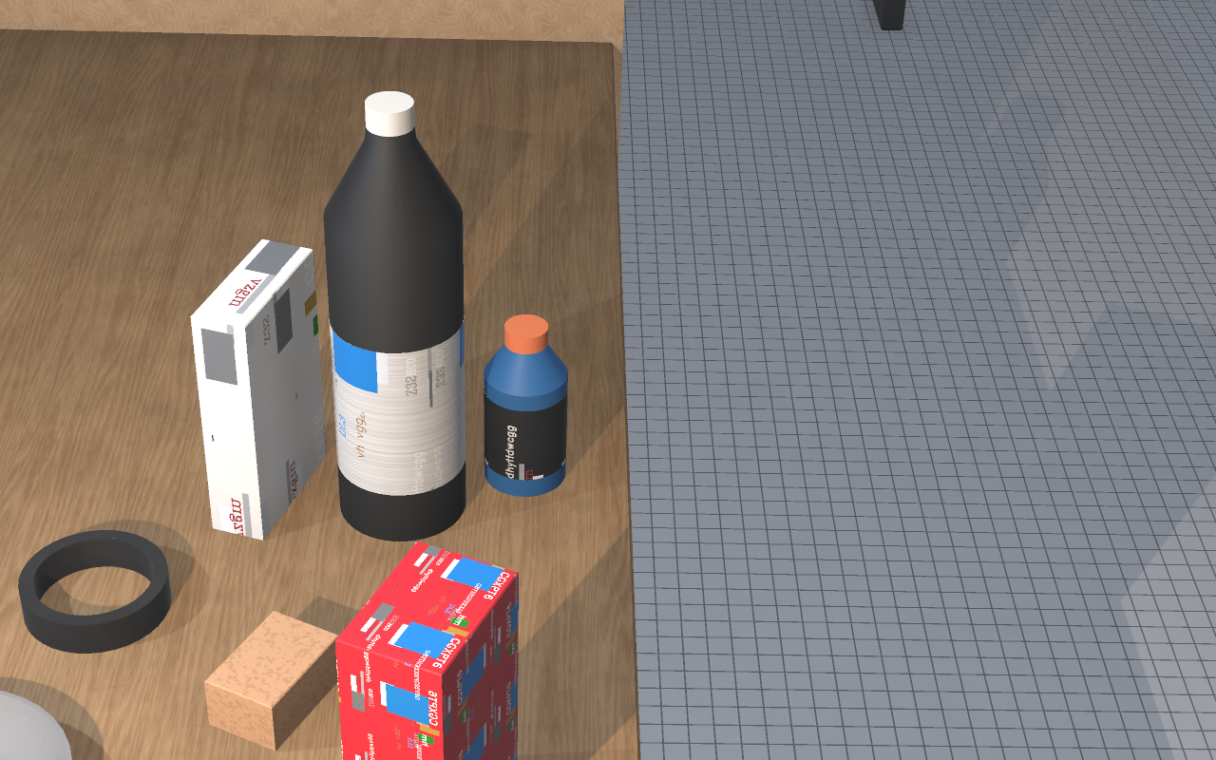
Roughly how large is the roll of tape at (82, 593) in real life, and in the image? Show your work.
Physical span ≈ 9.3 cm
Edge pixels: (21, 605), (169, 578)
Apparent span = sqrt((169 - 21)^2 + (605 - 578)^2) = 150 px
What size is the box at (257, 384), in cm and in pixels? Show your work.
Physical span ≈ 19.3 cm
Edge pixels: (250, 252), (267, 534)
Apparent span = sqrt((267 - 250)^2 + (534 - 252)^2) = 283 px
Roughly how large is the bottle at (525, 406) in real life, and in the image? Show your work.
Physical span ≈ 13.2 cm
Edge pixels: (525, 314), (525, 496)
Apparent span = 496 - 314 = 182 px
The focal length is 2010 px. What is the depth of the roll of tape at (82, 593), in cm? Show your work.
Depth = focal length * physical span / apparent span = 2010 * 9.3 / 150 = 124.6 cm
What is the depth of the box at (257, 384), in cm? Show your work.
Depth = focal length * physical span / apparent span = 2010 * 19.3 / 283 = 137.1 cm
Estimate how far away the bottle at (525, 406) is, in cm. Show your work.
Depth = focal length * physical span / apparent span = 2010 * 13.2 / 182 = 145.8 cm
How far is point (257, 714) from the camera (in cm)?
119.3
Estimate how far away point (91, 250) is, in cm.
166.8
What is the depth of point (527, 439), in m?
1.386
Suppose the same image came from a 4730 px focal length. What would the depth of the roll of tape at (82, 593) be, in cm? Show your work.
Depth = focal length * physical span / apparent span = 4730 * 9.3 / 150 = 293.3 cm
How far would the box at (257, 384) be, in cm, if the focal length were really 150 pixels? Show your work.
Depth = focal length * physical span / apparent span = 150 * 19.3 / 283 = 10.2 cm
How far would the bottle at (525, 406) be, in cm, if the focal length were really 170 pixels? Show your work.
Depth = focal length * physical span / apparent span = 170 * 13.2 / 182 = 12.3 cm
